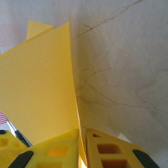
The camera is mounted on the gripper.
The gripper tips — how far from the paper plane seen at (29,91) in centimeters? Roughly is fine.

5 centimetres

